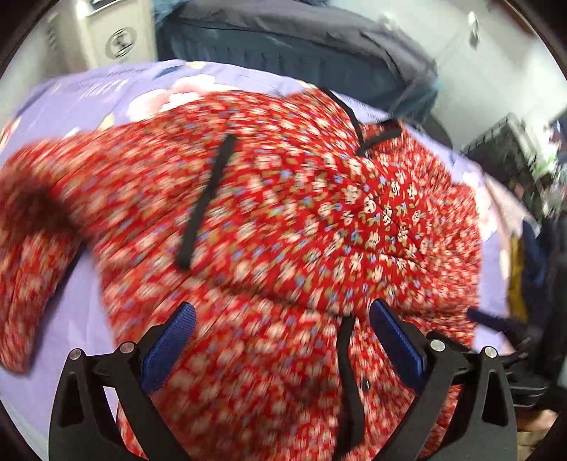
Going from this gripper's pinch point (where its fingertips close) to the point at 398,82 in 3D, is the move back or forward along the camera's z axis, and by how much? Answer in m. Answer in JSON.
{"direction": "forward", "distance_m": 0.329}

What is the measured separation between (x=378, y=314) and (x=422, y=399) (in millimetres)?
61

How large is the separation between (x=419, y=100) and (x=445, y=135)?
19.39 inches

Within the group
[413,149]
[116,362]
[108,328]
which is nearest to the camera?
[116,362]

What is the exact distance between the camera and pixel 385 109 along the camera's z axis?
0.577 m

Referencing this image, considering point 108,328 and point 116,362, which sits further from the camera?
point 108,328

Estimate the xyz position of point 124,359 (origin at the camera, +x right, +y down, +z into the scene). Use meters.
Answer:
(-0.058, 0.044, 0.055)

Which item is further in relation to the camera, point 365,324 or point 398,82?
point 398,82

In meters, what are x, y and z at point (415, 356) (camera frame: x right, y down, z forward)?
(0.050, 0.044, 0.062)

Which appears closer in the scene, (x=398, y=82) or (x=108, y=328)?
(x=108, y=328)

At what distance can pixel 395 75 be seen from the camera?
1.448 feet

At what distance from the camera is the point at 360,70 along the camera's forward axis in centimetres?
48.3

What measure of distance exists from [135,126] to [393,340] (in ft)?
1.002

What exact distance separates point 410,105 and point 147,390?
0.862 meters

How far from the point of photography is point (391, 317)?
0.289 ft

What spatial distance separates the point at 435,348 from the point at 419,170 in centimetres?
34.2

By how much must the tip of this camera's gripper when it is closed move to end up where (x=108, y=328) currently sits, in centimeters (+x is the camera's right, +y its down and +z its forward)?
(-15.0, 4.3, 0.2)

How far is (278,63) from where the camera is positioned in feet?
1.908

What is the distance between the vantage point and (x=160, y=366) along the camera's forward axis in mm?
66

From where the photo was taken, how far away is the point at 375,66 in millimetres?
444

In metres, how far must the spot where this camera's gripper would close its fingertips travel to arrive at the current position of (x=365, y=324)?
0.103

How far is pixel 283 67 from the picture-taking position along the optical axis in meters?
0.589

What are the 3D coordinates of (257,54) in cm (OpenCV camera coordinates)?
(-8.8, -66.4, 56.9)

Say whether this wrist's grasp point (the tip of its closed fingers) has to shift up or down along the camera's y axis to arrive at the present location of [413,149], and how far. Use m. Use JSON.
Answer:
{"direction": "up", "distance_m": 0.197}

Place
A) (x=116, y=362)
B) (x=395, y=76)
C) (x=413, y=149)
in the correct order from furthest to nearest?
(x=395, y=76) > (x=413, y=149) > (x=116, y=362)

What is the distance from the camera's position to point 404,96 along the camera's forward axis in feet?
1.637

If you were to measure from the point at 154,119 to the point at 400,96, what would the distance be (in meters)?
0.682
